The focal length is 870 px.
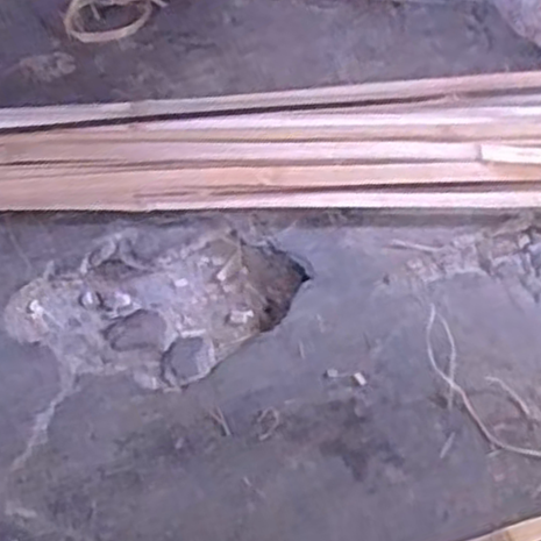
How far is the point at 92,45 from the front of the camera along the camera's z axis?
1017 mm

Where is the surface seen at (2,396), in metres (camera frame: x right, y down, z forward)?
(-0.225, 0.106, 0.711)

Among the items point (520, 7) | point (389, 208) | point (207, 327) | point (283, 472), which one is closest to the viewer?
point (283, 472)

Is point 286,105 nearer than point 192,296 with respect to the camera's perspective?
No

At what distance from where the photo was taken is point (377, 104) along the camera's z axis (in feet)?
3.07

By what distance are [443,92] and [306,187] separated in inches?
7.76

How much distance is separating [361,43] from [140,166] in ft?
1.11

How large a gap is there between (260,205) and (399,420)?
0.26 metres

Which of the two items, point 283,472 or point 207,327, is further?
point 207,327

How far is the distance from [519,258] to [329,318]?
0.20 m

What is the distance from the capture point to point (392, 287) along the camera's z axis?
815mm

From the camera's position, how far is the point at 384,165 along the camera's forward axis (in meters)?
0.88

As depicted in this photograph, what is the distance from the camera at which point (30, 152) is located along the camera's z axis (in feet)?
2.82

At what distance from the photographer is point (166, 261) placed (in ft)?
2.72

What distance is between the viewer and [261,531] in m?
0.66

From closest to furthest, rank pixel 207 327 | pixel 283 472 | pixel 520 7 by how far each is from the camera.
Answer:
1. pixel 283 472
2. pixel 207 327
3. pixel 520 7

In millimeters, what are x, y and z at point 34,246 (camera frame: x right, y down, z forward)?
(-226, -24, 812)

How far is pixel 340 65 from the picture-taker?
1.02 meters

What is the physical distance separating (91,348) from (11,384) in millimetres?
77

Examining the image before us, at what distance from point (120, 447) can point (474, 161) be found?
455 millimetres

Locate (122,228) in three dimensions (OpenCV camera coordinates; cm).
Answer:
(-14.4, -4.1, 83.5)

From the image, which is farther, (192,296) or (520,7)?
(520,7)

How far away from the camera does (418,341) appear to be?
0.78m
